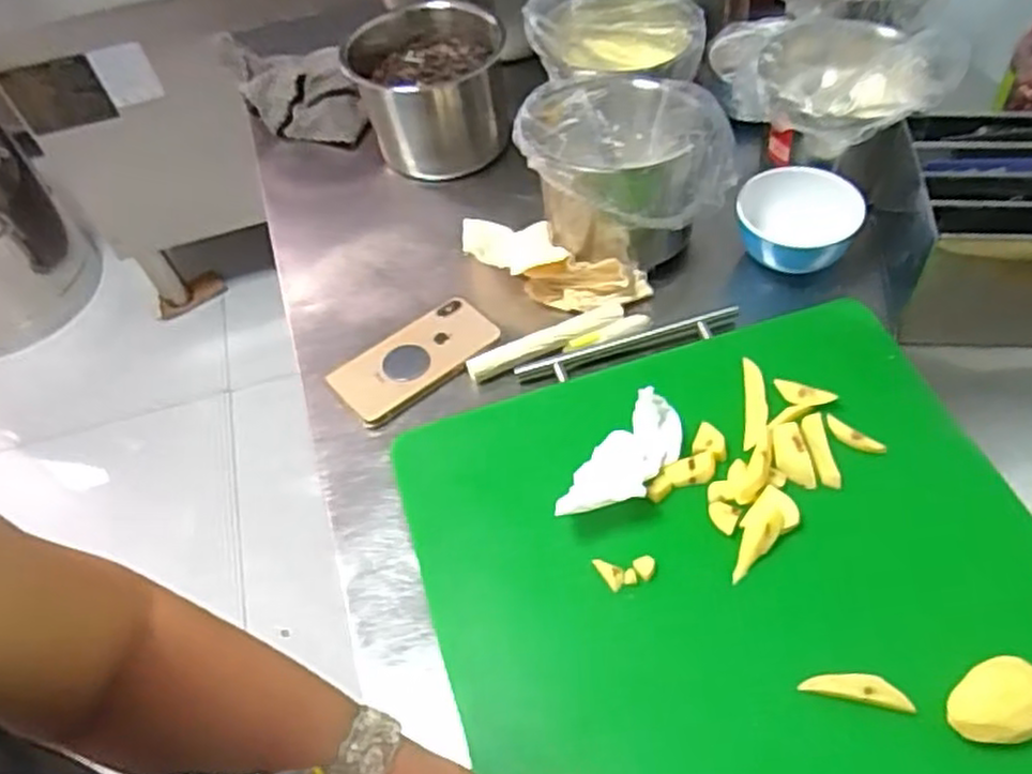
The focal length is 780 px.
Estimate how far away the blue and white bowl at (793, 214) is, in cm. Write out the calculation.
Opposite edges: (735, 215), (866, 215)
Actual span across the line of sight ≈ 11.8 cm
Span in pixels = 866 - 735 = 131 px
Distance from the camera = focal length * actual span / span in pixels = 780 * 11.8 / 131 = 70.3 cm
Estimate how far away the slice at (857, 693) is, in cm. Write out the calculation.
Opposite edges: (798, 684), (916, 709)
Actual span across the line of sight ≈ 7.4 cm
Span in pixels = sqrt((916 - 798)^2 + (709 - 684)^2) = 121 px
Distance from the camera = focal length * actual span / span in pixels = 780 * 7.4 / 121 = 47.7 cm
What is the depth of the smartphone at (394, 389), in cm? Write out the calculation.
Opposite edges: (345, 405), (482, 313)
Actual span across the line of sight ≈ 14.2 cm
Span in pixels = sqrt((482 - 345)^2 + (405 - 313)^2) = 165 px
Distance from the camera = focal length * actual span / span in pixels = 780 * 14.2 / 165 = 67.1 cm
